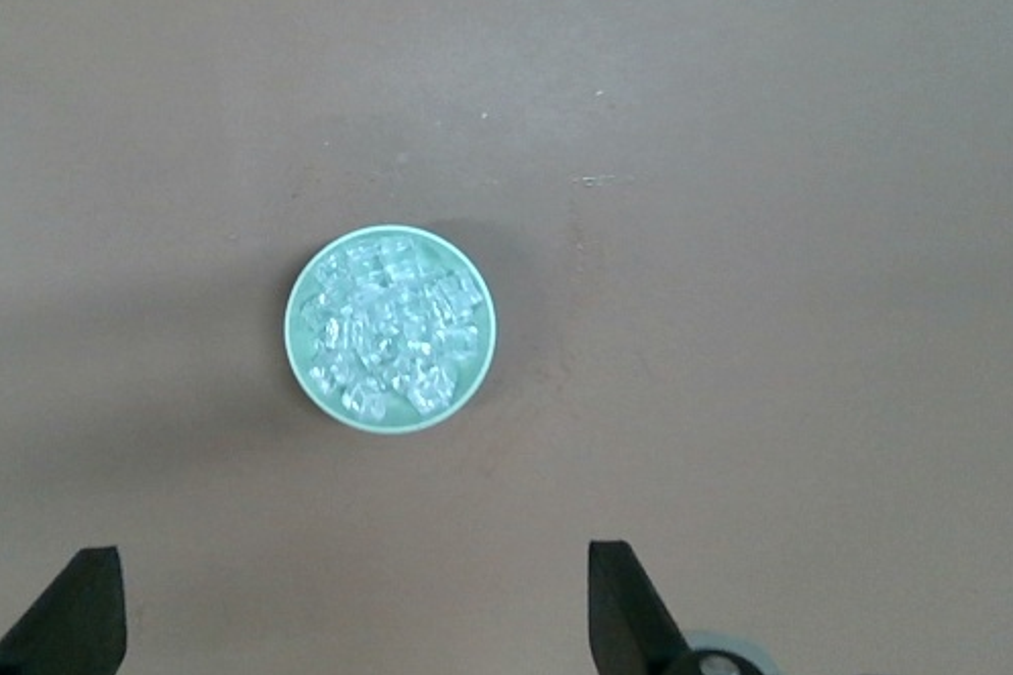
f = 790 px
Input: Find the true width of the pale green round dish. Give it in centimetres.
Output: 13.6 cm.
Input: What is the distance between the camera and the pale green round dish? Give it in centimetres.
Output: 52.3 cm.
